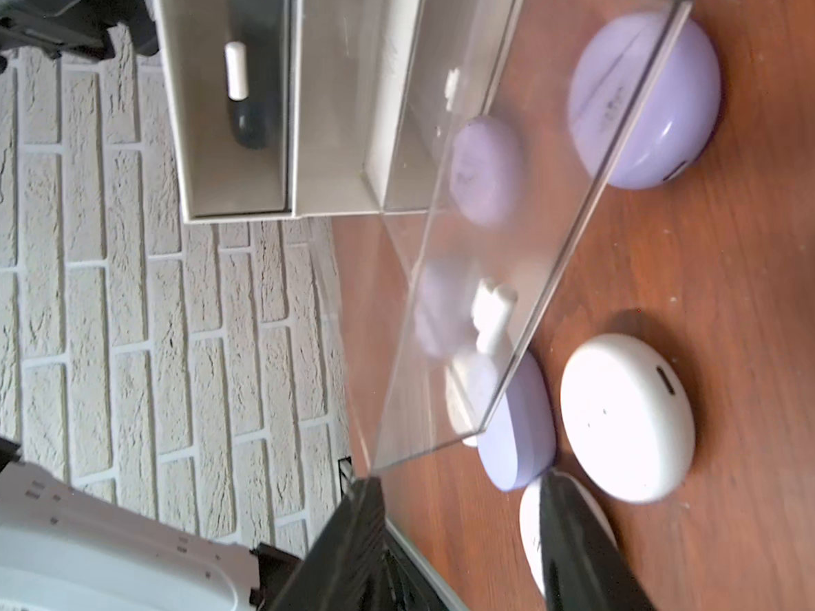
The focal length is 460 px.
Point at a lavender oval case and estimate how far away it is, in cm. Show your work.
Pixel: (516, 444)
Edges: (496, 485), (547, 391)
Size in the image = √((547 − 496)² + (485 − 391)²) = 107 px
True size ≈ 4.3 cm
Depth = focal length × true size / size in the image = 460 × 4.3 / 107 = 18.5 cm
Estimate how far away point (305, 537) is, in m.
0.674
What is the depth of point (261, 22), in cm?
19.0
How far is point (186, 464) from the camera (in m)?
0.630
